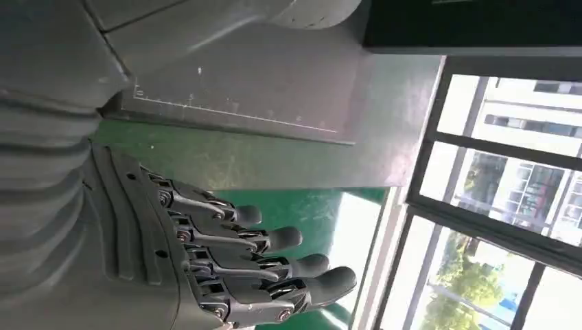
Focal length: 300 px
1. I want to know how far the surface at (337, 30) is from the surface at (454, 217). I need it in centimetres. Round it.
178 centimetres.
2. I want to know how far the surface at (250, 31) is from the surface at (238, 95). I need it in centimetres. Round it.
6 centimetres.
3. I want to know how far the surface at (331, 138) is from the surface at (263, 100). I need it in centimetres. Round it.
14 centimetres.
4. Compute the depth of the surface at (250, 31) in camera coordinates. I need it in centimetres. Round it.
28 centimetres.
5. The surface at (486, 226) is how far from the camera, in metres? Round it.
1.70 metres.
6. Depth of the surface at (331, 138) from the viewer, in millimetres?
411 millimetres.
